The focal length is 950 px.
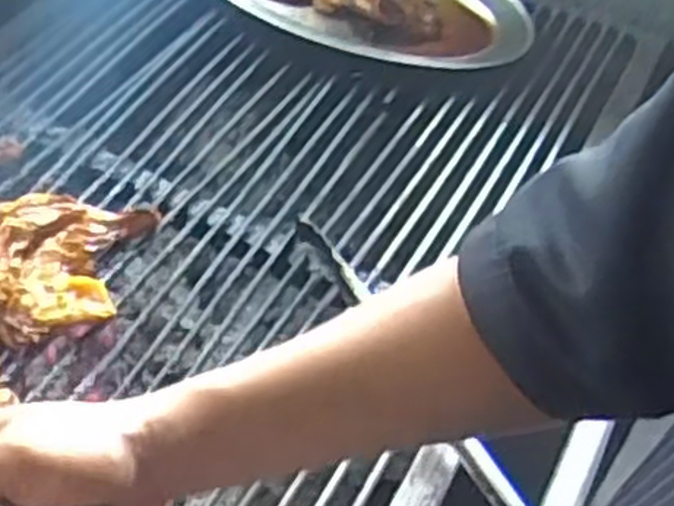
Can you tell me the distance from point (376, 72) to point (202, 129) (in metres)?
0.176

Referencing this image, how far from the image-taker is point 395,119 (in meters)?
0.857

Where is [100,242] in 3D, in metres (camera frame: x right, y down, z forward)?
(-0.182, -0.008, 0.714)

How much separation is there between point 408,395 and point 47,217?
379 mm

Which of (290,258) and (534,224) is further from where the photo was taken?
(290,258)

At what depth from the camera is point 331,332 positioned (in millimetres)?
464

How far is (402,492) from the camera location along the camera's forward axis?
620 mm

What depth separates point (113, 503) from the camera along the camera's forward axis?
420mm

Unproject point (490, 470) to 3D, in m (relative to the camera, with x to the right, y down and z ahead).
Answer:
(0.093, 0.134, 0.603)

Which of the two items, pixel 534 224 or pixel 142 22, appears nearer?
pixel 534 224

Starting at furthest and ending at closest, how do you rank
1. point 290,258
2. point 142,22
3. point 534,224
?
point 142,22, point 290,258, point 534,224

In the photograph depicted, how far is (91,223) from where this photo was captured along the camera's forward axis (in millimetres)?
720

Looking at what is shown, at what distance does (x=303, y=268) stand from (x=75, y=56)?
1.030 ft

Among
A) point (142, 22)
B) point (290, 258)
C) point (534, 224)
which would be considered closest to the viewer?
point (534, 224)

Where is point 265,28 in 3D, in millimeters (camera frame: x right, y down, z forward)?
(-72, -223, 932)

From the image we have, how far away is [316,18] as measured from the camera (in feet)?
3.055

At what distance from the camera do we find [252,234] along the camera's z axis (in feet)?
2.501

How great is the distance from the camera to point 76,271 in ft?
2.287

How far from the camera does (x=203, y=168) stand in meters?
0.805

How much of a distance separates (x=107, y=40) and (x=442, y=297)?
1.770 ft

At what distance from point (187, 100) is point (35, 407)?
1.568 feet

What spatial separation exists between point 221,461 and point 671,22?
2.367 feet
